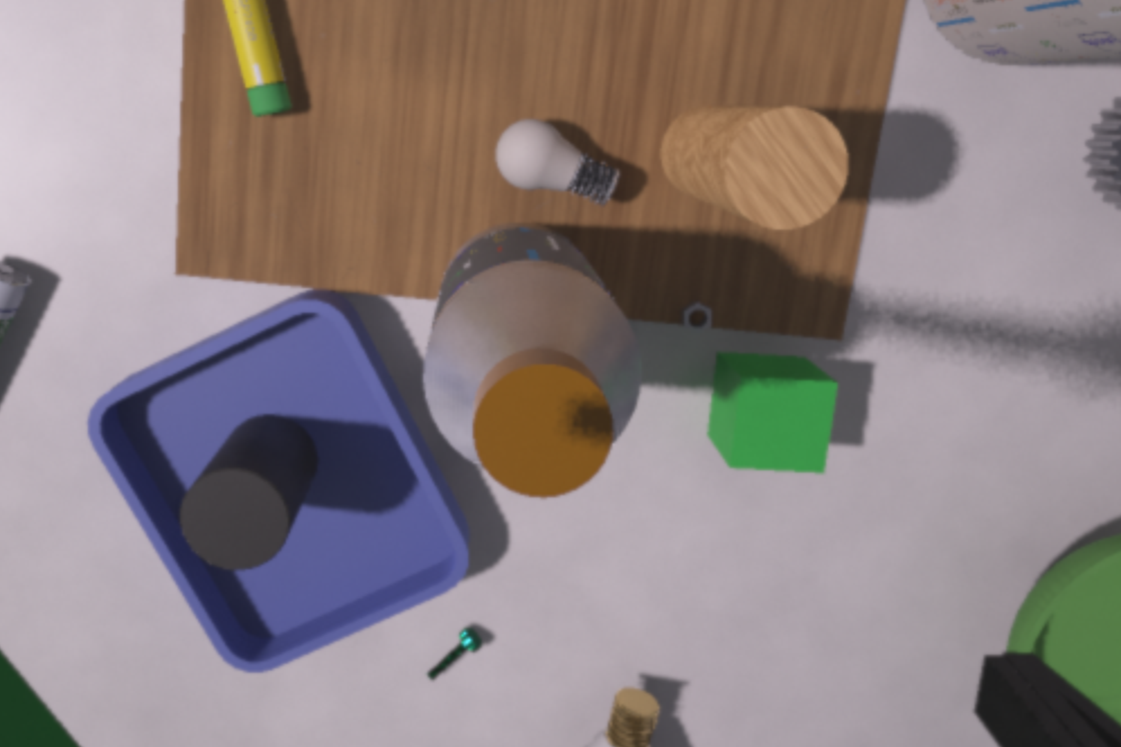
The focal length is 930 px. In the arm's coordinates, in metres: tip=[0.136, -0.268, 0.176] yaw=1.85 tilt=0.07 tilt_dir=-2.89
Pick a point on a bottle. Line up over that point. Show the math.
Bottle: at (532, 361)
Spot straight below the gripper: (479, 371)
Offset right in the picture ≈ 0.011 m
Offset up in the picture ≈ 0.007 m
Picture right, in the arm's axes = (cos(yaw), sin(yaw)) = (cos(1.85), sin(1.85)) = (-0.276, 0.961)
Picture up, in the arm's axes = (-sin(yaw), cos(yaw)) = (-0.961, -0.276)
Move = offset right * picture right + offset up * picture up = 0.011 * (-0.276, 0.961) + 0.007 * (-0.961, -0.276) = (-0.010, 0.009) m
Goal = tip + move = (0.136, -0.268) + (-0.010, 0.009) = (0.126, -0.259) m
Distance to move = sqrt((-0.010)^2 + 0.009^2) = 0.013 m
Lined up before the move (within 0.02 m)? 0.013 < 0.02, so yes
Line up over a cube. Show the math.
Cube: at (770, 412)
Spot straight below the gripper: (479, 371)
Offset right in the picture ≈ 0.096 m
Offset up in the picture ≈ -0.038 m
Picture right, in the arm's axes = (cos(yaw), sin(yaw)) = (cos(1.85), sin(1.85)) = (-0.276, 0.961)
Picture up, in the arm's axes = (-sin(yaw), cos(yaw)) = (-0.961, -0.276)
Move = offset right * picture right + offset up * picture up = 0.096 * (-0.276, 0.961) + (-0.038) * (-0.961, -0.276) = (0.010, 0.103) m
Goal = tip + move = (0.136, -0.268) + (0.010, 0.103) = (0.146, -0.165) m
Distance to move = sqrt(0.010^2 + 0.103^2) = 0.103 m
Lined up before the move (within 0.02 m)? 0.103 >= 0.02, so no
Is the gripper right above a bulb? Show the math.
Bulb: at (552, 163)
Spot straight below the gripper: (479, 371)
Offset right in the picture ≈ 0.023 m
Offset up in the picture ≈ 0.042 m
Picture right, in the arm's axes = (cos(yaw), sin(yaw)) = (cos(1.85), sin(1.85)) = (-0.276, 0.961)
Picture up, in the arm's axes = (-sin(yaw), cos(yaw)) = (-0.961, -0.276)
Move = offset right * picture right + offset up * picture up = 0.023 * (-0.276, 0.961) + 0.042 * (-0.961, -0.276) = (-0.047, 0.011) m
Goal = tip + move = (0.136, -0.268) + (-0.047, 0.011) = (0.089, -0.257) m
Distance to move = sqrt((-0.047)^2 + 0.011^2) = 0.048 m
Lined up (within 0.02 m)? 0.048 >= 0.02, so no
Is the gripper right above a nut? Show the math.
Nut: at (696, 327)
Spot straight below the gripper: (479, 371)
Offset right in the picture ≈ 0.077 m
Offset up in the picture ≈ -0.016 m, after correcting for the viewing angle (in raw pixels, the point is above the landing spot)
Picture right, in the arm's axes = (cos(yaw), sin(yaw)) = (cos(1.85), sin(1.85)) = (-0.276, 0.961)
Picture up, in the arm's axes = (-sin(yaw), cos(yaw)) = (-0.961, -0.276)
Move = offset right * picture right + offset up * picture up = 0.077 * (-0.276, 0.961) + (-0.016) * (-0.961, -0.276) = (-0.006, 0.078) m
Goal = tip + move = (0.136, -0.268) + (-0.006, 0.078) = (0.130, -0.190) m
Distance to move = sqrt((-0.006)^2 + 0.078^2) = 0.078 m
Lined up (within 0.02 m)? 0.078 >= 0.02, so no
